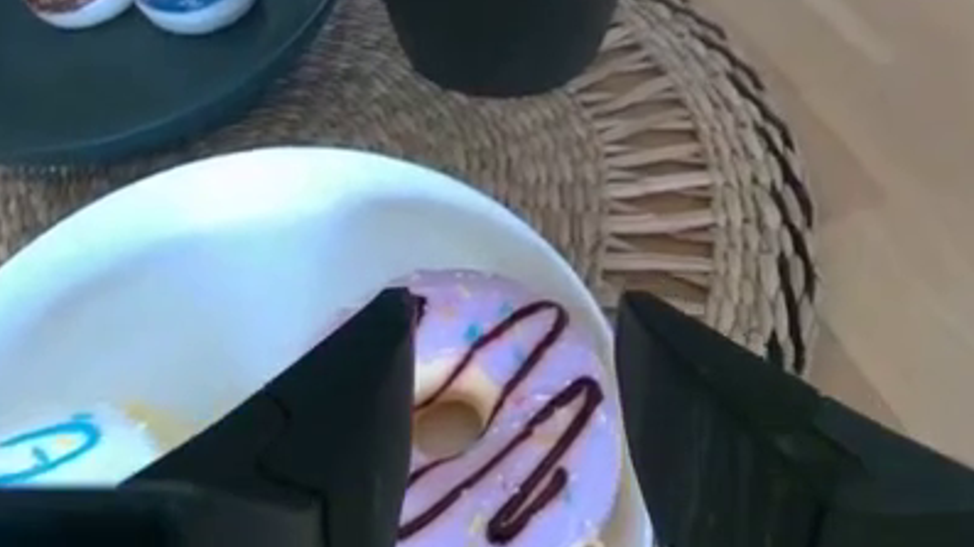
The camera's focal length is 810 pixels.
The black plate located at (3, 89) sits toward which compass direction, west or east, if this photo was taken with the camera level and looking north?
west
If you kept only the pixel columns with index above width / 2, would the part of the white plate located at (180, 290) still be visible?
no
To slide the white plate located at (180, 290) to the horizontal centre of the photo, which way should it move, left or right?
right
Which side of the image is free of the black plate located at (3, 89), left or right?
right
